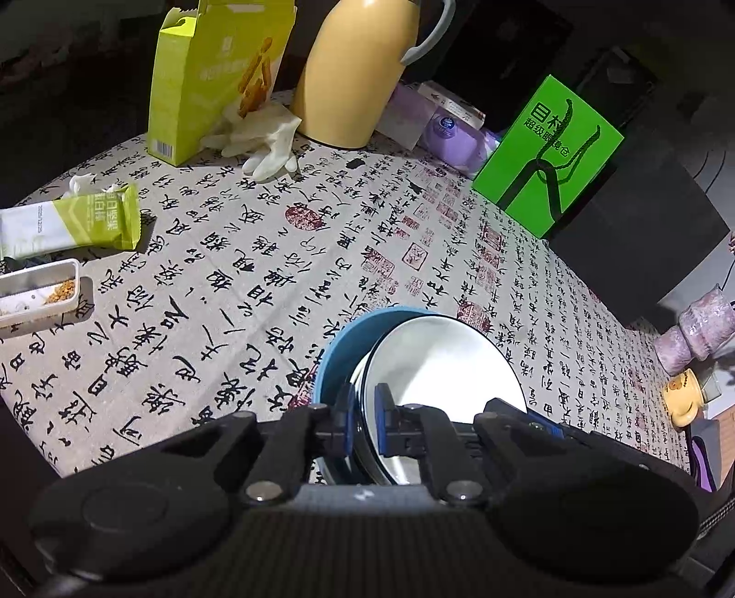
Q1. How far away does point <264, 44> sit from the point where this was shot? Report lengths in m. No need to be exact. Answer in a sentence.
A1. Seen from the camera, point <264, 44> lies at a depth of 0.34 meters.

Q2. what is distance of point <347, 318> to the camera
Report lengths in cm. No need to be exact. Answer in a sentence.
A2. Point <347, 318> appears at a camera distance of 31 centimeters.

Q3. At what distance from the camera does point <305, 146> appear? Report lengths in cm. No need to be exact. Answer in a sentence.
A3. The depth of point <305, 146> is 47 centimeters.

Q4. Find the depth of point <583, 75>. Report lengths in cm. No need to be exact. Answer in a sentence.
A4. In this image, the depth of point <583, 75> is roughly 214 centimeters.

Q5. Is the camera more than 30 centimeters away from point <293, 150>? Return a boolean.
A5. true

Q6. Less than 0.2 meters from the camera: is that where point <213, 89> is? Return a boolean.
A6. false

